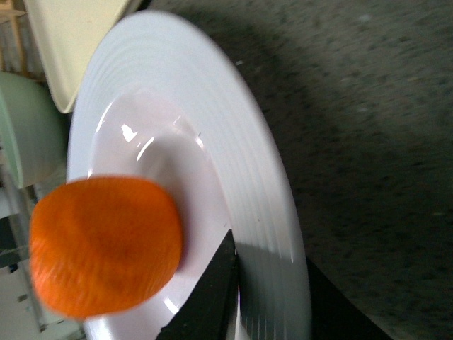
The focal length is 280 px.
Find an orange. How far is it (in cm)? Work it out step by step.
Position in the image: (106, 234)
Edges: (90, 179), (119, 310)
Size in the image = sqrt((119 - 90)**2 + (310 - 179)**2) = 134 px
Real size ~ 6.2 cm
Depth = focal length * real size / size in the image = 280 * 6.2 / 134 = 13.0 cm
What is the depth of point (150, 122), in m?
0.153
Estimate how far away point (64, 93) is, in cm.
29.0
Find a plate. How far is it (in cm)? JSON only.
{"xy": [167, 113], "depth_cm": 13.8}
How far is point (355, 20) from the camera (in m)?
0.079
